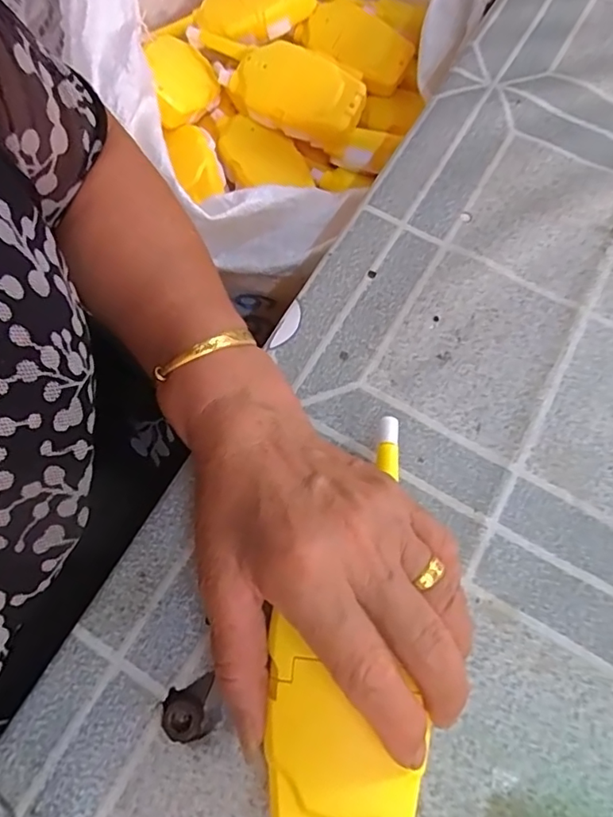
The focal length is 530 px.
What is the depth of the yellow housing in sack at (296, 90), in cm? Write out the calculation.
Endpoints: (237, 65), (358, 120)
Physical size ≈ 11.4 cm
Size in the image = √((358 − 237)² + (120 − 65)²) = 133 px
Depth = focal length × physical size ÷ size in the image = 530 × 11.4 ÷ 133 = 45.4 cm
